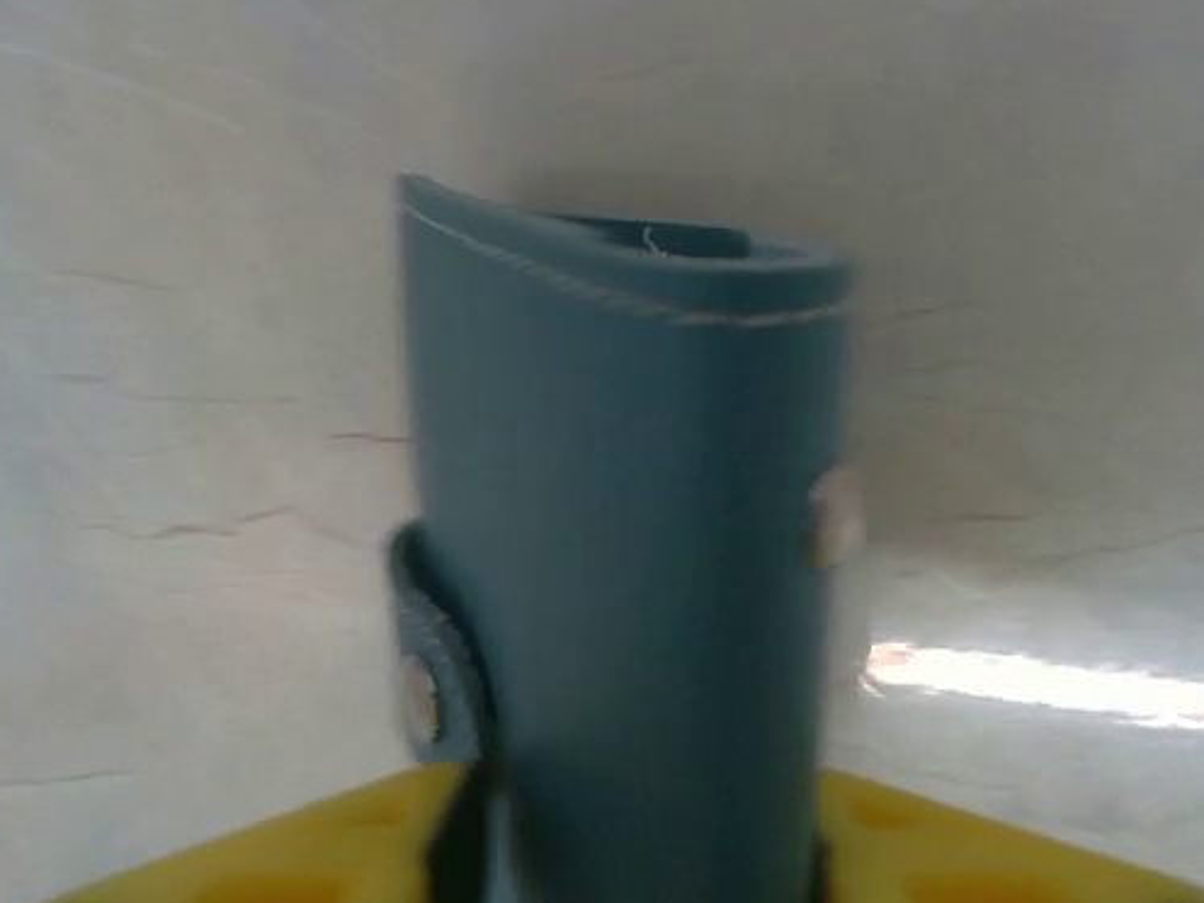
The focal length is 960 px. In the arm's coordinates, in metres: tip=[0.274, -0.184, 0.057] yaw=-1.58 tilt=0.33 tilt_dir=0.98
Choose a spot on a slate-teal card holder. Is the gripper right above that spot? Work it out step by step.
Slate-teal card holder: pixel (622, 574)
Where the gripper would land: (627, 815)
Error right in the image ≈ -0.001 m
Error up in the image ≈ 0.025 m
Image right, in the arm's axes = (cos(yaw), sin(yaw)) = (cos(-1.58), sin(-1.58)) = (-0.009, -1.000)
Image up, in the arm's axes = (-sin(yaw), cos(yaw)) = (1.000, -0.009)
Move = error right · image right + error up · image up = -0.001 · (-0.009, -1.000) + 0.025 · (1.000, -0.009) = (0.025, 0.001) m
New position = tip + move = (0.274, -0.184) + (0.025, 0.001) = (0.299, -0.183) m
Length of the move = √(0.025² + 0.001²) = 0.025 m
Lined up (within 0.02 m)? 0.025 ≥ 0.02, so no
